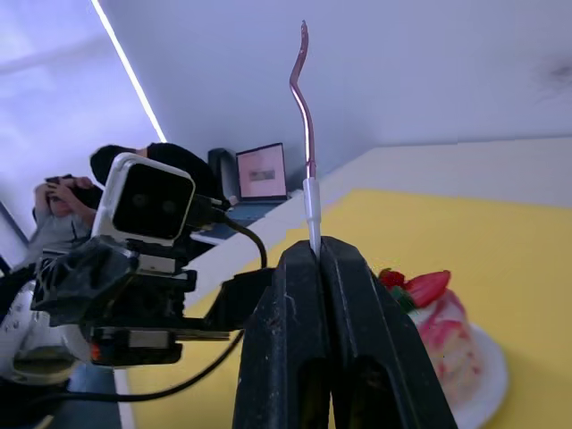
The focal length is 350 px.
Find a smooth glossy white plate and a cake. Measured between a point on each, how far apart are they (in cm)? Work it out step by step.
Smooth glossy white plate: at (471, 415), depth ≈ 22.5 cm
Cake: at (433, 307), depth ≈ 23.2 cm
Gap across the image ≈ 7.3 cm
Depth gap = 23.2 − 22.5 = 0.7 cm
Straight-line distance = √(gap across the image² + depth gap²) = √(7.3² + 0.7²) = 7.3 cm
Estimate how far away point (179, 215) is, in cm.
22.8
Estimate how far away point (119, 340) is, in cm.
16.9
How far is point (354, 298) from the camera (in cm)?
6.7
